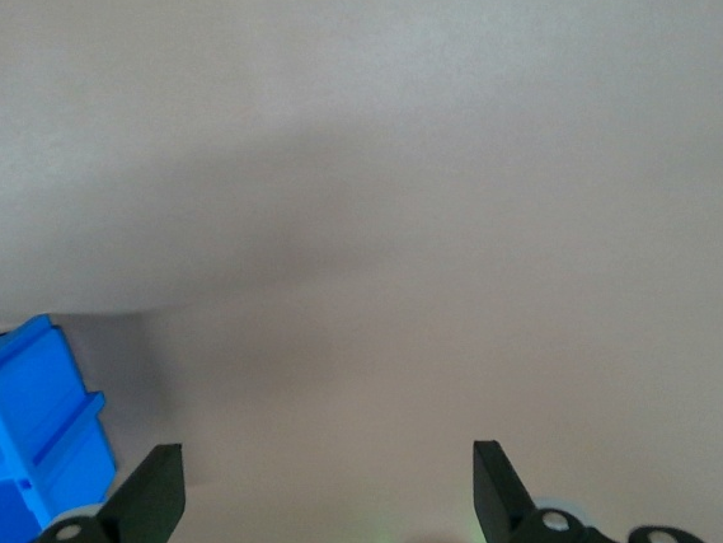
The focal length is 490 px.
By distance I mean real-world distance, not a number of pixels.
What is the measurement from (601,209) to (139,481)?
551 millimetres

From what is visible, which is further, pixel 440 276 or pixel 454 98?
pixel 440 276

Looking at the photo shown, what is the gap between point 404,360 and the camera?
615 mm

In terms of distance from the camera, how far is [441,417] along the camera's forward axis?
64.4 cm

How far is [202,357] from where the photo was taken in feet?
2.012

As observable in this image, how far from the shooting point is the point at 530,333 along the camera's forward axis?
60.3 centimetres

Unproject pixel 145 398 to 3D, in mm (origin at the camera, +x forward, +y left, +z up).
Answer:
(633, 280, -165)

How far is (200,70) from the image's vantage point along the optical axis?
0.500 metres

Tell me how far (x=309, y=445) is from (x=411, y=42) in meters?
0.508

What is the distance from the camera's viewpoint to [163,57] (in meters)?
0.496

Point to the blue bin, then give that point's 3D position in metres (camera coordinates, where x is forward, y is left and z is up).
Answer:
(28, 421), at (0.512, 0.350, -0.158)

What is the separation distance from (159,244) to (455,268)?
343 mm

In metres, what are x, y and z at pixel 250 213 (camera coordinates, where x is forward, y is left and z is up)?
(0.552, 0.124, 0.065)

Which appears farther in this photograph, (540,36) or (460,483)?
(460,483)

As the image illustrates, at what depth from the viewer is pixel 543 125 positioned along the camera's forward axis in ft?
1.705

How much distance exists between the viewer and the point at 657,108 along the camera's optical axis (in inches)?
20.22

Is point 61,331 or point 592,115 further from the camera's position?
point 61,331

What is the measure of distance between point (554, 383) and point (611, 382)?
0.243ft
